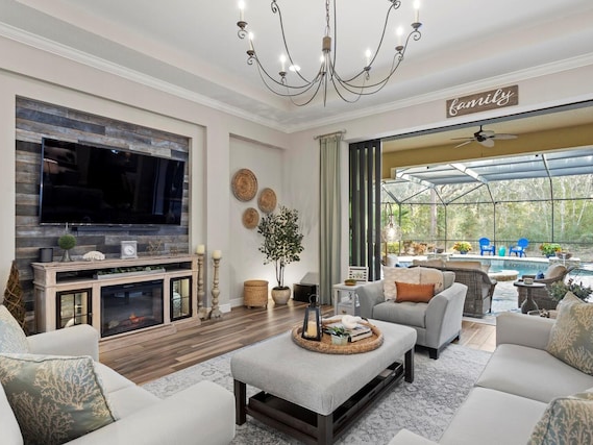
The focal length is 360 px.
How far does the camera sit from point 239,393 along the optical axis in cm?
228

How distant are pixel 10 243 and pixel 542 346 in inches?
177

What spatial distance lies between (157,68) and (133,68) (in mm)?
270

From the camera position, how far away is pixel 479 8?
319 cm

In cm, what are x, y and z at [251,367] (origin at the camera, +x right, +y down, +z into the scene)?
(-27, 87, 216)

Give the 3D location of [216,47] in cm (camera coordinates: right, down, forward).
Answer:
(-88, -193, 398)

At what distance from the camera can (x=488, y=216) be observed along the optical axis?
1141 cm

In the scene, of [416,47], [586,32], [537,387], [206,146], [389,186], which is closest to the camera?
[537,387]

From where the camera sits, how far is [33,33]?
11.2 ft

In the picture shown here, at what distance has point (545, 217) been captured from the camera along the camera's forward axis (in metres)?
10.5

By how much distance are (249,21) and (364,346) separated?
3.12 meters

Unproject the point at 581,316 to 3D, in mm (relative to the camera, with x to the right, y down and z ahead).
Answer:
(1661, 547, 2025)

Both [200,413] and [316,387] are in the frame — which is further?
[316,387]

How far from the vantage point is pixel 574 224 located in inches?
390

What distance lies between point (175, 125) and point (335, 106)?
88.3 inches

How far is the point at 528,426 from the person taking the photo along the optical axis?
4.65 feet

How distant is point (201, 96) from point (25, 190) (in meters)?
2.35

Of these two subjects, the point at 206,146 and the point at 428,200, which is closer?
the point at 206,146

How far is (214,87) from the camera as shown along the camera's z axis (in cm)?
462

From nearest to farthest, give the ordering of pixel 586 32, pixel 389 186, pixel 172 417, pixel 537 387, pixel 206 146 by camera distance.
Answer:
pixel 172 417, pixel 537 387, pixel 586 32, pixel 206 146, pixel 389 186

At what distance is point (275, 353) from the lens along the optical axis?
2275 mm

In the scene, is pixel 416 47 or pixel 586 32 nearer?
pixel 586 32

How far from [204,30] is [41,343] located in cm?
309
